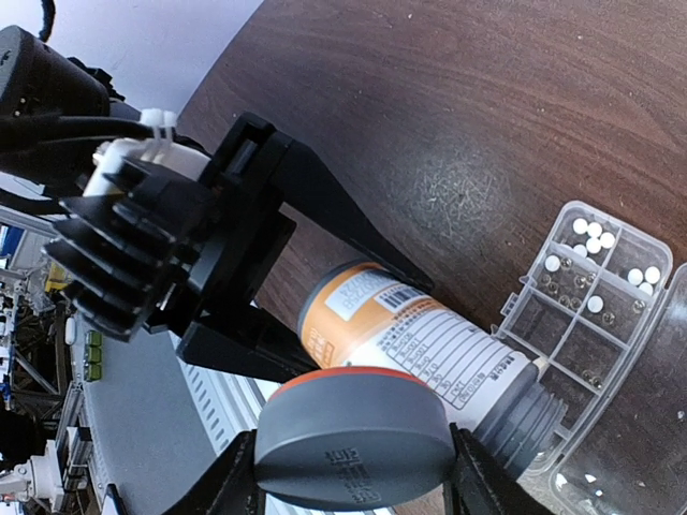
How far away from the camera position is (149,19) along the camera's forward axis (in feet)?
1.53

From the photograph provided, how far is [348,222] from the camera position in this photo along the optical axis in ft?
0.45

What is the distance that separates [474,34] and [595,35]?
95mm

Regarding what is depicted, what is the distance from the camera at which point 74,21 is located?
39.6cm

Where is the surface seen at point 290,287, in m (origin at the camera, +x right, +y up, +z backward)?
(-0.046, -0.025, -0.283)

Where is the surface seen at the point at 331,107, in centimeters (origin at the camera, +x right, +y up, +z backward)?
(-1.6, 13.4, -31.2)

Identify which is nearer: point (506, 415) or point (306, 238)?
point (506, 415)

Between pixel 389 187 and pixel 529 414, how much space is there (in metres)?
0.19

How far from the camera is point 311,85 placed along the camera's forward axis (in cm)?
34.0

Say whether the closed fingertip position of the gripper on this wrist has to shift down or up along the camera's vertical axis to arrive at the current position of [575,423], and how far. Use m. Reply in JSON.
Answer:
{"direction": "down", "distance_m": 0.029}

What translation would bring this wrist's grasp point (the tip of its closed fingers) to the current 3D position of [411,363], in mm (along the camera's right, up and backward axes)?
(18, 20, -20)

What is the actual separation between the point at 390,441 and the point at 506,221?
6.35 inches

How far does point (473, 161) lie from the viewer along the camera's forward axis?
0.22 meters

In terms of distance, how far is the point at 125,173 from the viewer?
68 mm

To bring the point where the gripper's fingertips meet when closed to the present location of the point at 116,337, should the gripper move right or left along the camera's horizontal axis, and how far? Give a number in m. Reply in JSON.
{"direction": "left", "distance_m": 0.049}

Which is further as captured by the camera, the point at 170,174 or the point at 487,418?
the point at 487,418

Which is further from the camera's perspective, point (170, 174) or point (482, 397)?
point (482, 397)

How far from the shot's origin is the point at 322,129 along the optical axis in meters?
0.31

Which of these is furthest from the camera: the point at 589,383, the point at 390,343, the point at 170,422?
the point at 170,422

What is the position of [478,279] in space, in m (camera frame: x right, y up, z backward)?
(0.073, -0.014, -0.197)

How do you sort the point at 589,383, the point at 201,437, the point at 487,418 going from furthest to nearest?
the point at 201,437
the point at 589,383
the point at 487,418

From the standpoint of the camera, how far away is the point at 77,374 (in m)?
0.59

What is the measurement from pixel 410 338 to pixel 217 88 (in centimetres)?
50.9

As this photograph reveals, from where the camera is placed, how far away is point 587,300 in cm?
15.6

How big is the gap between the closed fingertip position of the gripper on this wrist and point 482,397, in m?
0.04

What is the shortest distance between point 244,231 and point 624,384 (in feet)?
0.62

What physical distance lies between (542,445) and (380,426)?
2.41 inches
